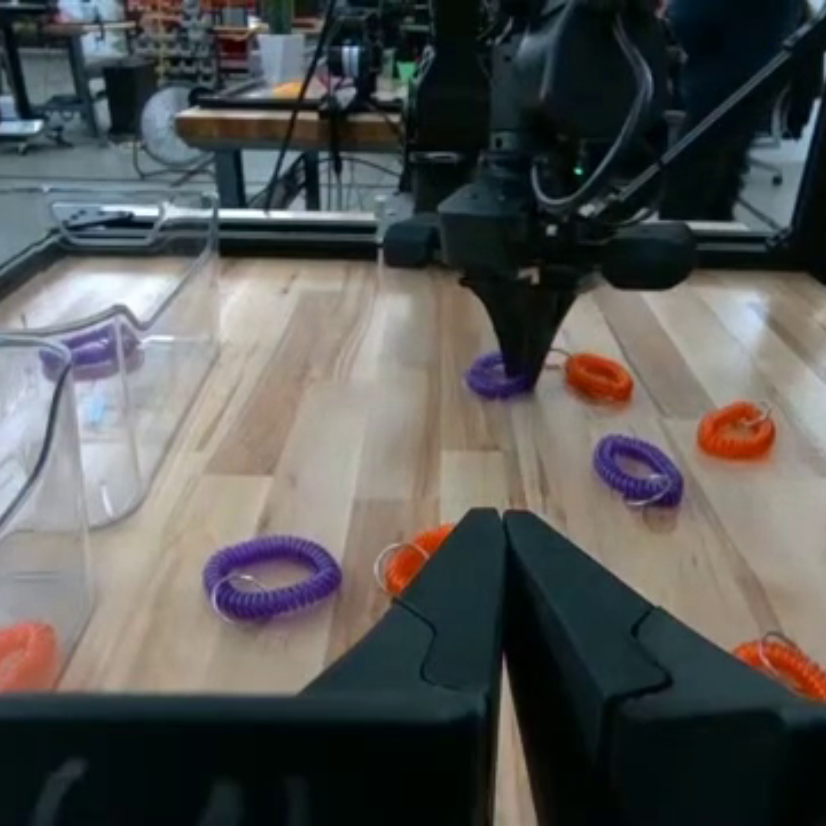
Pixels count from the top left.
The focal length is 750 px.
[request] Please give distance of the orange spring keychain near (808,678) from the purple coil near (242,604). In inches, please. Digits only.
[reply] 8.4
[request] Let's figure out how wide the purple coil near (242,604) is. In inches, please. Digits only.
[reply] 2.0
[request] Compare the depth of the orange coil near (737,427) and the purple coil near (242,604); which is closer to the camera?
[reply] purple coil
[request] How far away from the viewer does the orange spring keychain near (808,678) sit (inches)? Digits only.
[reply] 10.4
